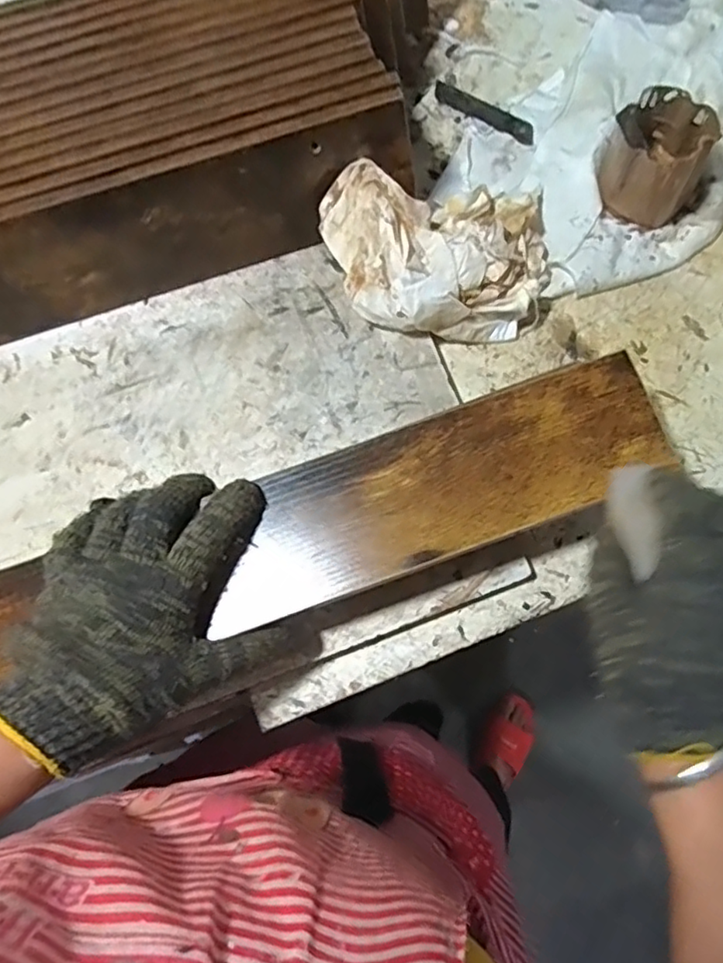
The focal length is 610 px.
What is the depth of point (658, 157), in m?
0.424
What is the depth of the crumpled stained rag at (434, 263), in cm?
44.3
